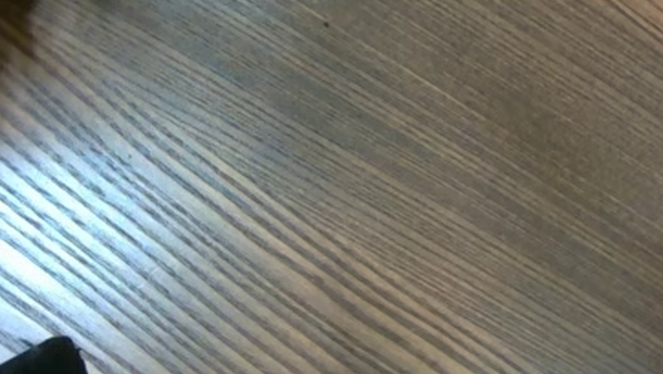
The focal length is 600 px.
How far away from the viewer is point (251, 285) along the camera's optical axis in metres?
0.23

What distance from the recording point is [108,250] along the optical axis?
234 millimetres

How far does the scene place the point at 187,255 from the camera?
230 mm

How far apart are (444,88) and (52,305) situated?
6.74 inches

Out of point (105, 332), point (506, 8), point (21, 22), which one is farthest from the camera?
point (105, 332)

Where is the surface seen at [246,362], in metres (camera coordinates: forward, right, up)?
(0.237, -0.032, -0.067)

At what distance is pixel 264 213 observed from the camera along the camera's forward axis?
223 mm

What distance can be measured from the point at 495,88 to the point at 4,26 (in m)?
0.18

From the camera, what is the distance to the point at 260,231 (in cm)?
22.4

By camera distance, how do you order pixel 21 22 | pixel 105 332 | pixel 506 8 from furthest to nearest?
pixel 105 332, pixel 21 22, pixel 506 8

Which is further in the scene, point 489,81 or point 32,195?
point 32,195

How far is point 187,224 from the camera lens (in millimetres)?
228

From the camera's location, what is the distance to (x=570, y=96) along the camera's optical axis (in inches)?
7.83

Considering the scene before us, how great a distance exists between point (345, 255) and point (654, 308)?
0.381ft

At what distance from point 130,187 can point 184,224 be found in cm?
2.4

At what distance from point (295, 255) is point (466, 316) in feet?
0.22

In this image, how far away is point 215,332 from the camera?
0.24 metres

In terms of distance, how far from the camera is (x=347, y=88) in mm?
209

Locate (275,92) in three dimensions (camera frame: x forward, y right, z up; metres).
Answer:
(0.212, -0.019, 0.034)

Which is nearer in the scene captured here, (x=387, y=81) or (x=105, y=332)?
(x=387, y=81)

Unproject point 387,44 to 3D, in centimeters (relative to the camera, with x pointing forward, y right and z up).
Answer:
(20.4, 2.0, 4.9)

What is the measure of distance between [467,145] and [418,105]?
0.074 feet
